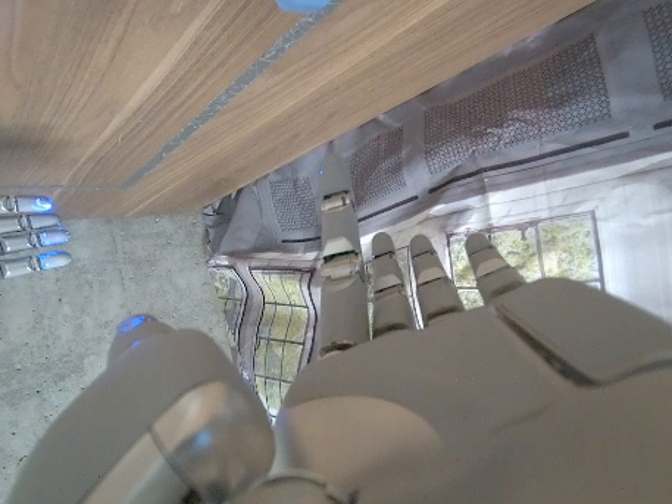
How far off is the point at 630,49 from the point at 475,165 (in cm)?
18.1

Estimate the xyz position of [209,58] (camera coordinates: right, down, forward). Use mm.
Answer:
(-121, -171, 319)

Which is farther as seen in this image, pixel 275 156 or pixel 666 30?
pixel 275 156

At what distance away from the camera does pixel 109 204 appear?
0.689 m

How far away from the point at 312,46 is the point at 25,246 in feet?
1.169

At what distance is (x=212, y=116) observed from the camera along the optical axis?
43.2 cm

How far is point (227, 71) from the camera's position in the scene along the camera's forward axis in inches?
13.64

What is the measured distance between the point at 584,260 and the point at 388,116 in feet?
1.136

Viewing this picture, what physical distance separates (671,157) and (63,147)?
685mm

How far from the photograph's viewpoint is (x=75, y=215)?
0.705 m

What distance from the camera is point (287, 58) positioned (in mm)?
348

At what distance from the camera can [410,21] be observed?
33.7 cm

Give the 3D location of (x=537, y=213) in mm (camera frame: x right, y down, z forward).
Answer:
(241, -42, 387)

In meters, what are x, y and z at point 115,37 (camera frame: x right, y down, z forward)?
(-0.177, -0.158, 0.270)

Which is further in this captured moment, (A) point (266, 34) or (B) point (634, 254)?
(B) point (634, 254)

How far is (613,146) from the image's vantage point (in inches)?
13.71

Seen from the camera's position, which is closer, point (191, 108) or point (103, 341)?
point (191, 108)

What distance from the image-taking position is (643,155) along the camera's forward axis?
33.3cm

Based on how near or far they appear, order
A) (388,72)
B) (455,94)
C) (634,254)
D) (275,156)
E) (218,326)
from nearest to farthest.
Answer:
(634,254) → (388,72) → (455,94) → (275,156) → (218,326)

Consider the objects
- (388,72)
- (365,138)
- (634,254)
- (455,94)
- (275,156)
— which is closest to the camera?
(634,254)

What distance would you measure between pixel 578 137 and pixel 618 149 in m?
0.039

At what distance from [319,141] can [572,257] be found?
17.51 inches

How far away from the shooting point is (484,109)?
0.435m
